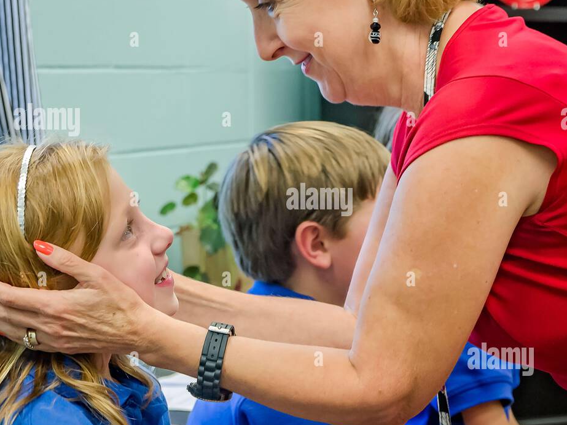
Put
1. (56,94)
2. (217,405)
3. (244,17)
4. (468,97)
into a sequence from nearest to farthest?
(468,97) < (217,405) < (56,94) < (244,17)

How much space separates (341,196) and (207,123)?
1217 millimetres

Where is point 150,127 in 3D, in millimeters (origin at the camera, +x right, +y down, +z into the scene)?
(-397, -255, 2440)

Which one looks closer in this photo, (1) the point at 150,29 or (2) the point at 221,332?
(2) the point at 221,332

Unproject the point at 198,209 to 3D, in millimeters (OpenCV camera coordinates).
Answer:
(-267, -8, 2539)

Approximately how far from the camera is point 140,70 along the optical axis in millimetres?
2401

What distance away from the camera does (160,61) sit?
2.47 meters

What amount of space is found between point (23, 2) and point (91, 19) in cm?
58

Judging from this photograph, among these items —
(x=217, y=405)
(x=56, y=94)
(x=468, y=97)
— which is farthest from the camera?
(x=56, y=94)

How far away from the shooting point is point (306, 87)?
10.1ft

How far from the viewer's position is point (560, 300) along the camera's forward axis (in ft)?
3.01

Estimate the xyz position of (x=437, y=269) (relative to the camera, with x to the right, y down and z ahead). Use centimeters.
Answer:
(17, 6, 87)

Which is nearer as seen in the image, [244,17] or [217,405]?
[217,405]

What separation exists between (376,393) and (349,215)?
647mm

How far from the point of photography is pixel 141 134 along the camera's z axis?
7.88 ft

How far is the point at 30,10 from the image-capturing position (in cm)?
208

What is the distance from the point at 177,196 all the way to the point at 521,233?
1.71m

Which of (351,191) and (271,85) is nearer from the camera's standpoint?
(351,191)

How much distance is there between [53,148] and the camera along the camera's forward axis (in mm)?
1125

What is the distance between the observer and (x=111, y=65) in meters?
2.31

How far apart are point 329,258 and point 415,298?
65cm

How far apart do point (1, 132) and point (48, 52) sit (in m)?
0.55

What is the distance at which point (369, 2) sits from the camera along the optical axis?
105 centimetres
